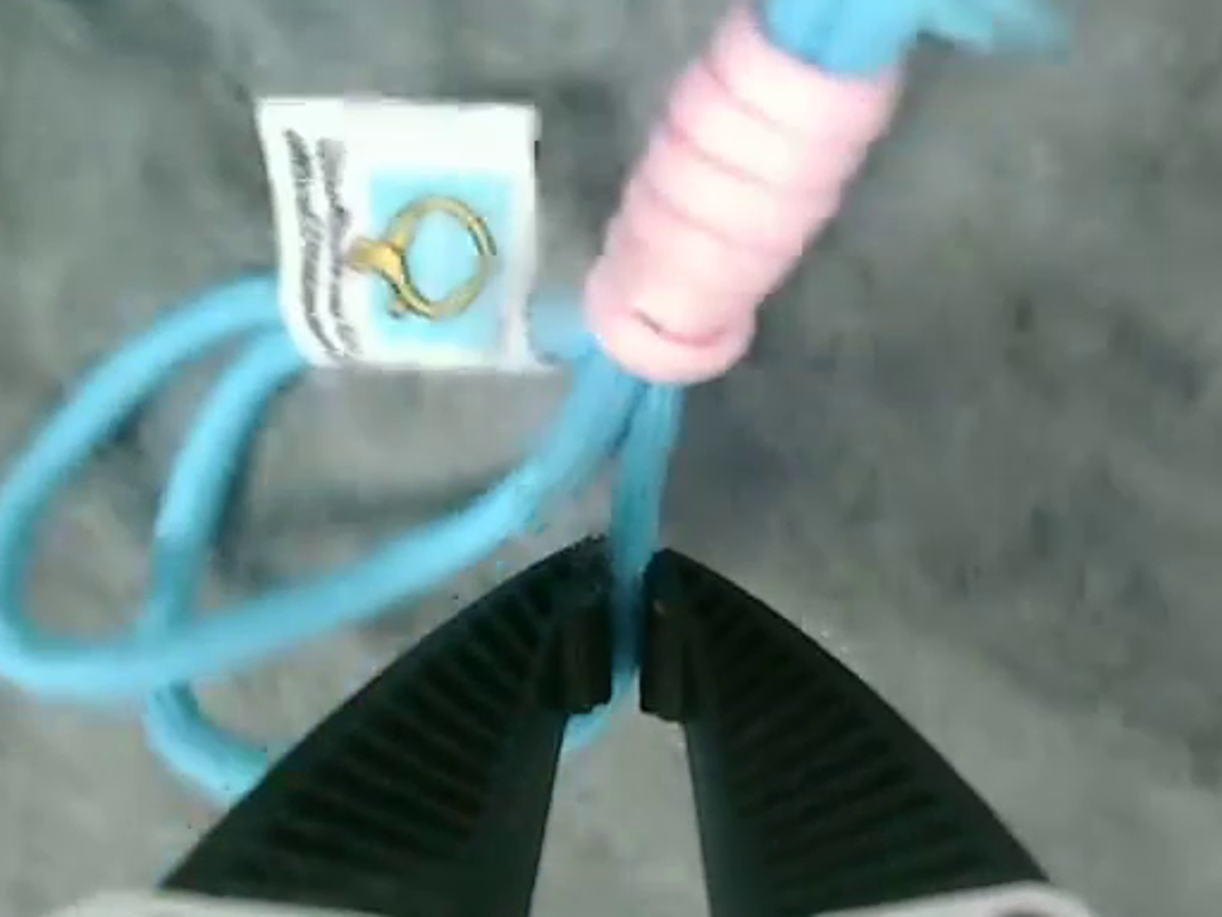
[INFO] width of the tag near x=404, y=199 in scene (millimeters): 27
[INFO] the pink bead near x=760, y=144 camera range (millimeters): 92
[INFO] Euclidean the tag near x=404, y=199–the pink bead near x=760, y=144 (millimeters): 42
